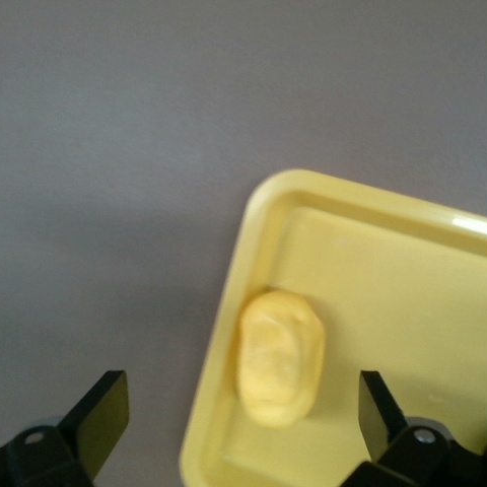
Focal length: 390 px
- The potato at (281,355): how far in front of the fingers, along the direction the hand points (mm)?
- Close to 112 mm.
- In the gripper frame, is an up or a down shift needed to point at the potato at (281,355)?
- Move down.
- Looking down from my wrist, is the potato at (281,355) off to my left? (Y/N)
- N
